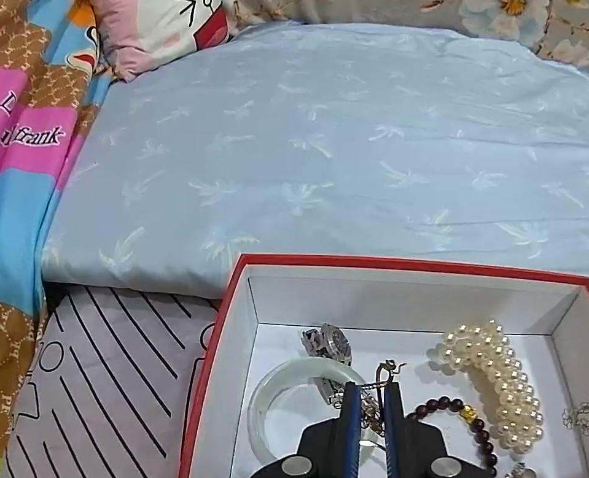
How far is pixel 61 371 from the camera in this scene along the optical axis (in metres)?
0.234

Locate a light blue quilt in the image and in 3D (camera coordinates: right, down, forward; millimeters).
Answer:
[371,142], at (77, -102, 383)

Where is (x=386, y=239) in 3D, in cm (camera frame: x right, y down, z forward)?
(6.7, -0.1, 27.2)

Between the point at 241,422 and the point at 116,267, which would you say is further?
the point at 116,267

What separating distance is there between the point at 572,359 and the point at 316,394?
0.586 ft

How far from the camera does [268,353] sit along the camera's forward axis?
0.792 feet

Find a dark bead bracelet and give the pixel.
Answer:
(438, 406)

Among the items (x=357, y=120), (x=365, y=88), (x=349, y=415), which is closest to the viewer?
(x=349, y=415)

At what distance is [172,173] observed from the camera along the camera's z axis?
0.348 meters

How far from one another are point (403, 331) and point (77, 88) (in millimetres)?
514

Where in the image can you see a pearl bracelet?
(499,381)

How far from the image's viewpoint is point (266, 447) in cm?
18.6

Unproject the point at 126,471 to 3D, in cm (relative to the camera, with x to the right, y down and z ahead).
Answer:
(-10.9, 13.1, 18.0)

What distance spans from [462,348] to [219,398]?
0.481 feet

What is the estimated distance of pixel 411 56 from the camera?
0.686 meters

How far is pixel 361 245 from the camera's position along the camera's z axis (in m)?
0.268

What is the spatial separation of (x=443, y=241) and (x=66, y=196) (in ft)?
1.178

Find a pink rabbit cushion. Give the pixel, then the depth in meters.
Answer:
(162, 1), 0.607 meters

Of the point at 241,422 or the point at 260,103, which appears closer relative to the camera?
the point at 241,422

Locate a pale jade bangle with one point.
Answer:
[273,394]

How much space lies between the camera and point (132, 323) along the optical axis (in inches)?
10.39

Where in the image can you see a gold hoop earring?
(389, 367)

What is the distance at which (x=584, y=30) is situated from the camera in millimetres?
643
